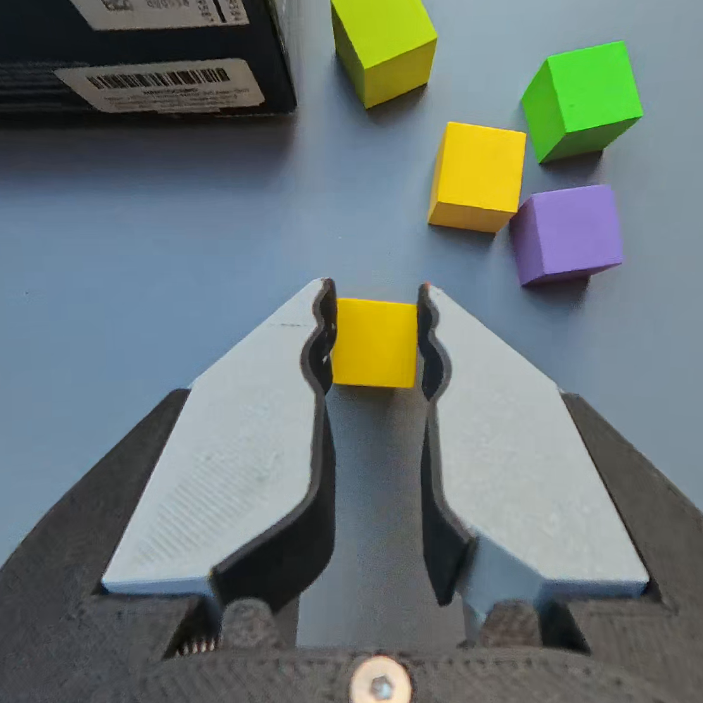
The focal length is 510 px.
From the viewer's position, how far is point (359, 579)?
0.176 meters

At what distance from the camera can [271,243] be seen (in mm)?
179

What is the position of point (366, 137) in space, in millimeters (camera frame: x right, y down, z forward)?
(6, -76, 179)

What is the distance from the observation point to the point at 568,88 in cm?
15.2

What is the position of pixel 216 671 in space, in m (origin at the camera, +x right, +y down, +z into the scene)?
(-0.013, 0.032, 0.053)

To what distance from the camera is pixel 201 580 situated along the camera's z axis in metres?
0.065

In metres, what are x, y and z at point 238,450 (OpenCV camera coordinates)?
(-0.018, 0.016, 0.083)

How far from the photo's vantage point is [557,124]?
15.6 centimetres

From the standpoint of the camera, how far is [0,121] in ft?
0.577

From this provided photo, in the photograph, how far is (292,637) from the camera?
0.171m

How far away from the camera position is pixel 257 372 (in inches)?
3.96

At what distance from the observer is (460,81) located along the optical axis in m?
0.178
